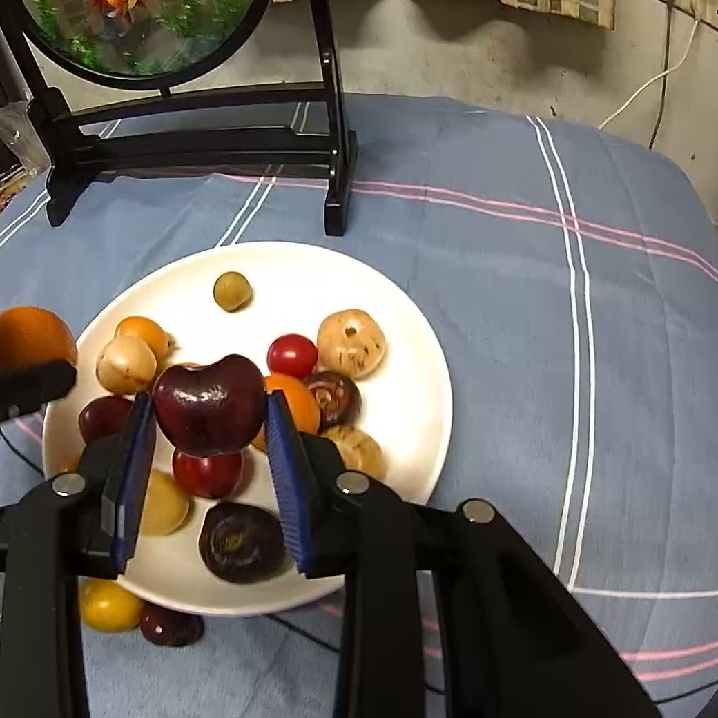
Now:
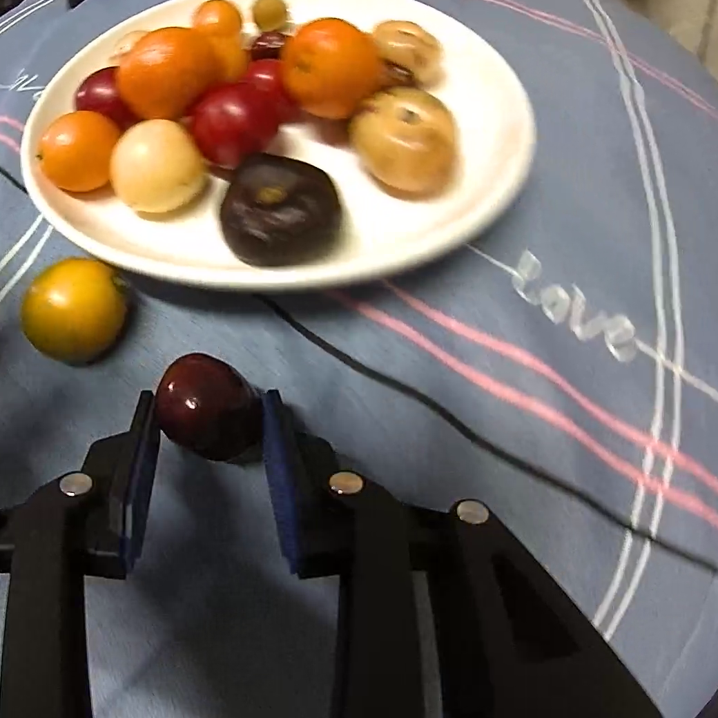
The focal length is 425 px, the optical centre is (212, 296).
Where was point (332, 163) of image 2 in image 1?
hidden
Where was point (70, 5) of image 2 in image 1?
[53, 224]
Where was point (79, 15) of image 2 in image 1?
[63, 240]
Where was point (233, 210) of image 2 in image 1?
[208, 547]
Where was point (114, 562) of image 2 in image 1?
on the gripper
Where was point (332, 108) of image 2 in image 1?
hidden
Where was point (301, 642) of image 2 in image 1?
out of view
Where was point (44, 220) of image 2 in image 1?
hidden
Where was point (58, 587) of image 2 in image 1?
on the gripper
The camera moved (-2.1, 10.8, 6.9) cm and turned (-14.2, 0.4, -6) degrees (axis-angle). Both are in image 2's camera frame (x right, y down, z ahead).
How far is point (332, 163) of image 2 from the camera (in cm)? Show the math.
Same point in image 1: hidden, so can't triangulate
Estimated depth ≈ 17.6 cm
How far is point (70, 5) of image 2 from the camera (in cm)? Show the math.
Same point in image 1: (53, 224)
Lens distortion: too large to triangulate
Estimated depth ≈ 38.4 cm
